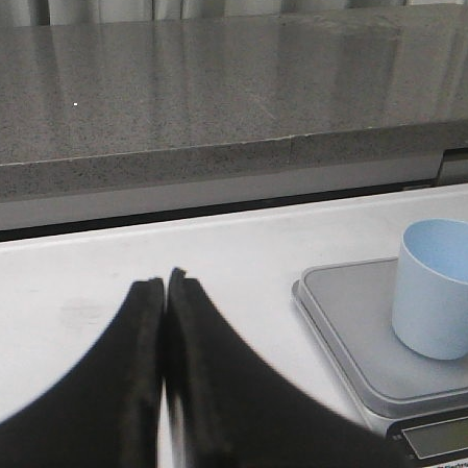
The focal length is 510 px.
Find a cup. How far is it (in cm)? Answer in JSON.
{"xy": [445, 300], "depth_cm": 34.1}
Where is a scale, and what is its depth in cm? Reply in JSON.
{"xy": [433, 408], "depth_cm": 35.4}
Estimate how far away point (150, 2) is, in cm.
109.8
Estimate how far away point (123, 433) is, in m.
0.063
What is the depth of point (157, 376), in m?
0.093
